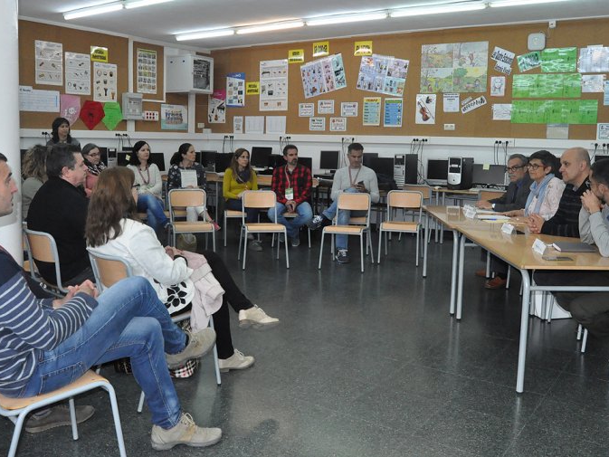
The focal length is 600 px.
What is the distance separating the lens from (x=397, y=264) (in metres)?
6.38

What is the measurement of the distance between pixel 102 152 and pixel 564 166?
660 cm

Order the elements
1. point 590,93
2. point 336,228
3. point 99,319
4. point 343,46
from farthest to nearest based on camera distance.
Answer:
point 343,46 → point 590,93 → point 336,228 → point 99,319

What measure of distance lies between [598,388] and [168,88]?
28.6 feet

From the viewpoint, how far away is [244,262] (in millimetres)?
5927

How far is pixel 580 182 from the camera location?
4067 millimetres

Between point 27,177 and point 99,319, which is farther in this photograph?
point 27,177

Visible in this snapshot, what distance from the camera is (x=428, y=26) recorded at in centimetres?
816

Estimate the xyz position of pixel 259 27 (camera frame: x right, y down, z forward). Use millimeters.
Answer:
(-651, -2894, 8596)

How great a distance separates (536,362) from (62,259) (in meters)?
2.78

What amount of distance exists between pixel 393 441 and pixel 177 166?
18.0 feet

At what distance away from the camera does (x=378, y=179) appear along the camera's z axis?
321 inches

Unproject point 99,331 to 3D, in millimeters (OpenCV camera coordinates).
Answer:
(-703, 353, 2049)

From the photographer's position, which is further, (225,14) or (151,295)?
(225,14)

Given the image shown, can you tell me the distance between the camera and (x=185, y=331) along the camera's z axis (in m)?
2.91

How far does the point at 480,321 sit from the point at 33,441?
3.04 meters

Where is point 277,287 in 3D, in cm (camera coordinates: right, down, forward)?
(-24, 51, 521)

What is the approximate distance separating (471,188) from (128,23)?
5339 mm

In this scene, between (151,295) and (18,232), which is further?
(18,232)

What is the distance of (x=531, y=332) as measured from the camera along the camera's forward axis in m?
4.09

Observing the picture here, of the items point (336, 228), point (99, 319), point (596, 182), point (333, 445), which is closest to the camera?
point (99, 319)

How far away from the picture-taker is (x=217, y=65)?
10.7 metres

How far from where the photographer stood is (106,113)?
934 centimetres
